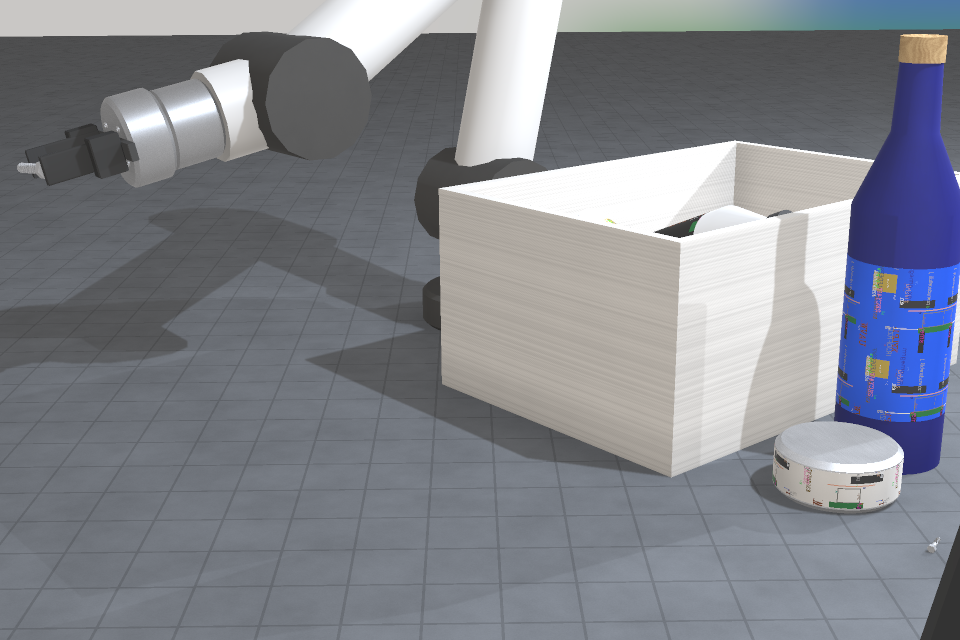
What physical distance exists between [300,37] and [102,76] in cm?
281.1

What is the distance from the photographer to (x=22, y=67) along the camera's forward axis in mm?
3894

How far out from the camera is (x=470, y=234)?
1006mm

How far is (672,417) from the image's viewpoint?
87.2 cm

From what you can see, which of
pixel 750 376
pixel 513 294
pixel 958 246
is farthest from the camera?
pixel 513 294

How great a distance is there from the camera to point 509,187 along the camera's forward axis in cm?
106.3

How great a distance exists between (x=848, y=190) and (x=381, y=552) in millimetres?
613

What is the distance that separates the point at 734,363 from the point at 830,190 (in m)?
0.342

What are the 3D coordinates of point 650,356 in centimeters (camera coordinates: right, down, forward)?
(11.9, 2.6, 87.7)

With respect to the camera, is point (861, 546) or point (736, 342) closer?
point (861, 546)

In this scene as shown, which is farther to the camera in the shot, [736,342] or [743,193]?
[743,193]

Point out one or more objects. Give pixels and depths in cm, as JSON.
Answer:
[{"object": "can", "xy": [837, 467], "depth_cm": 81.7}]

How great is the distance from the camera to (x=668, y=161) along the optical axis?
3.896ft

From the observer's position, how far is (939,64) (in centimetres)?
82.9

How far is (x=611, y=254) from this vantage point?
2.912 ft

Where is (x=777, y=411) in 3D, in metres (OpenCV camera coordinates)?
(0.226, 0.070, 0.953)

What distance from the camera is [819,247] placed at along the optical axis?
94.1 cm

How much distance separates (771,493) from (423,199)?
19.94 inches
